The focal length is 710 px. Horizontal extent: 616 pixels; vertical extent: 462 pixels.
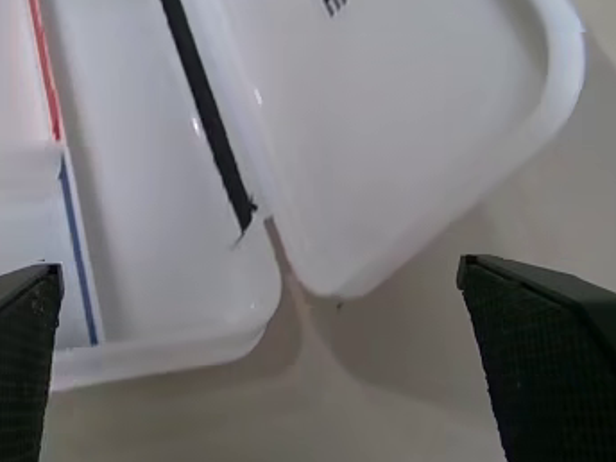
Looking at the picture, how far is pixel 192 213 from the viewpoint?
0.203 meters

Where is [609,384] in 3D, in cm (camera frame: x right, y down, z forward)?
(2.9, 1.5, 7.2)

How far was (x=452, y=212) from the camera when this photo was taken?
14.2 centimetres

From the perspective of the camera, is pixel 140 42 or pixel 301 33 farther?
pixel 140 42

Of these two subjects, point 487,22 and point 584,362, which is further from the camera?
point 487,22

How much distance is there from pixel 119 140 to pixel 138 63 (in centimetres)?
3.4

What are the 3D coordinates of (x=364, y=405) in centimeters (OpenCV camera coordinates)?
(1.4, 4.4, 18.2)

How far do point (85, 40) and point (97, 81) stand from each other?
0.019 m

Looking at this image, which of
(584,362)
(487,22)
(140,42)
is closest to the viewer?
(584,362)

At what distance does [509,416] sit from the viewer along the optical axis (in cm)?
9.3

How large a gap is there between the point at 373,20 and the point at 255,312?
0.075 meters

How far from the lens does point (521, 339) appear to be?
0.296 ft

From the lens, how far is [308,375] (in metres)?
0.185

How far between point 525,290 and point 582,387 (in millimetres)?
16

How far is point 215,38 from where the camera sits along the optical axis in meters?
0.213

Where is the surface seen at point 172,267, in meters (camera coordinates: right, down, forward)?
(-0.037, 0.010, 0.191)

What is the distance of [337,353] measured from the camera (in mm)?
191

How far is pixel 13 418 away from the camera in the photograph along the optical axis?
75 mm

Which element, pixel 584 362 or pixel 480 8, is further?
pixel 480 8

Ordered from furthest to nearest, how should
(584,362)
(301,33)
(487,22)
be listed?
(301,33), (487,22), (584,362)

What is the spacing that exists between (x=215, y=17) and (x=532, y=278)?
0.155 metres

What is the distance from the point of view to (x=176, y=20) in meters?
0.230
